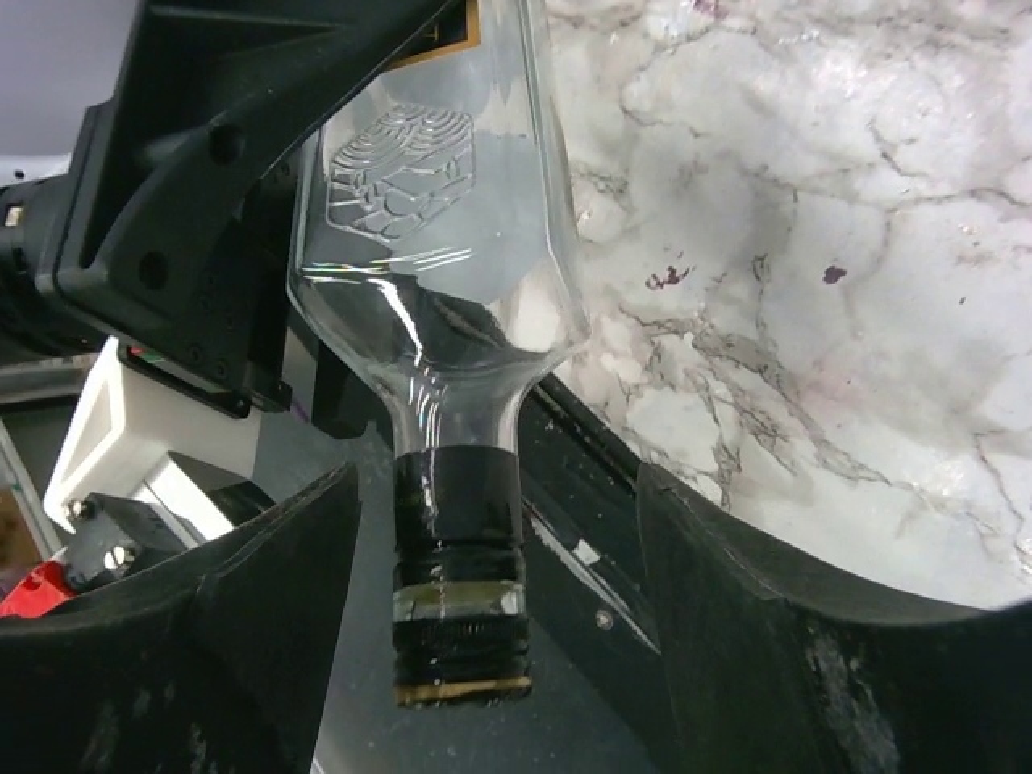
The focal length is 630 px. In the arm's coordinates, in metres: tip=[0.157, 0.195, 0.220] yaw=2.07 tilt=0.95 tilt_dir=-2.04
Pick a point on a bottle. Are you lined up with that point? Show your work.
Bottle: pixel (436, 265)
Spot straight below the gripper: (496, 474)
Error right in the picture ~ -0.004 m
Error up in the picture ~ 0.049 m
Picture right, in the arm's axes = (cos(yaw), sin(yaw)) = (cos(2.07), sin(2.07)) = (-0.479, 0.878)
Picture up, in the arm's axes = (-sin(yaw), cos(yaw)) = (-0.878, -0.479)
Move = error right * picture right + error up * picture up = -0.004 * (-0.479, 0.878) + 0.049 * (-0.878, -0.479) = (-0.041, -0.027) m
Target = tip + move = (0.157, 0.195) + (-0.041, -0.027) = (0.116, 0.168) m
Distance to move = sqrt((-0.041)**2 + (-0.027)**2) = 0.049 m
Lined up (within 0.02 m)? 0.049 >= 0.02, so no
